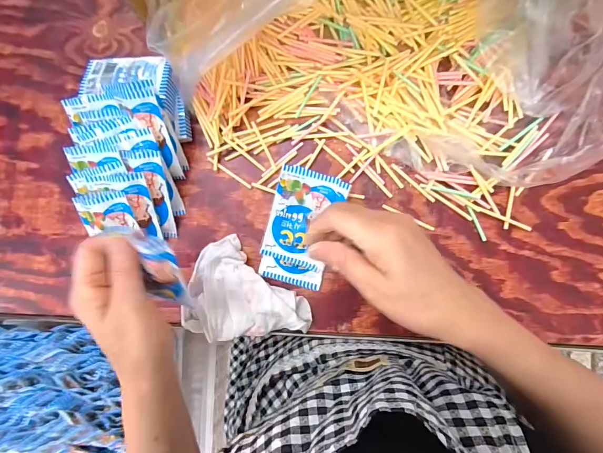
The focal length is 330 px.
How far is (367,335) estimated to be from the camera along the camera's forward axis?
0.37m

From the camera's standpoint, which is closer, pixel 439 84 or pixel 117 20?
pixel 439 84

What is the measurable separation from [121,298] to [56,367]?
308 millimetres

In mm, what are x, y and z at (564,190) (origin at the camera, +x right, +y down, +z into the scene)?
(282, -38, 358)

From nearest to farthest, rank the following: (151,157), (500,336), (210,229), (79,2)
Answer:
(500,336), (151,157), (210,229), (79,2)

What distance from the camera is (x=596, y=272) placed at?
34.9cm

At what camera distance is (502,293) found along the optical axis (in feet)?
1.17

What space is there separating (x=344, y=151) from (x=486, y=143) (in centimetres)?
15.2

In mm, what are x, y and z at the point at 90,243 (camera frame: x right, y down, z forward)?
(-165, 13, 260)

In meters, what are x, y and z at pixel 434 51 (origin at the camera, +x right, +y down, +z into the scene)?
(0.143, -0.188, 0.358)

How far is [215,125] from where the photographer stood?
0.39 metres

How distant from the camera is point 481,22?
338 millimetres

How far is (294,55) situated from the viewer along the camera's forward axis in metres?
0.38

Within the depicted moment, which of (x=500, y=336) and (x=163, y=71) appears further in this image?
(x=163, y=71)

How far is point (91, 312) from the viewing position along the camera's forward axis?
249 mm

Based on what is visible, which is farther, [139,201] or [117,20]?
[117,20]

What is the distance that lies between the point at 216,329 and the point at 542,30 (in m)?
0.43

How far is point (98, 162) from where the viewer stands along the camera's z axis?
361 mm

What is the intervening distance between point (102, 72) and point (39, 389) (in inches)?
16.70

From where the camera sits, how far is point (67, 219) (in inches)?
16.33

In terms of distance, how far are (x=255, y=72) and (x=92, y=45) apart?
22.6 centimetres

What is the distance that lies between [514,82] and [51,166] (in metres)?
0.55

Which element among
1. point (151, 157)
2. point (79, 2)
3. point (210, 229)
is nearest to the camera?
point (151, 157)
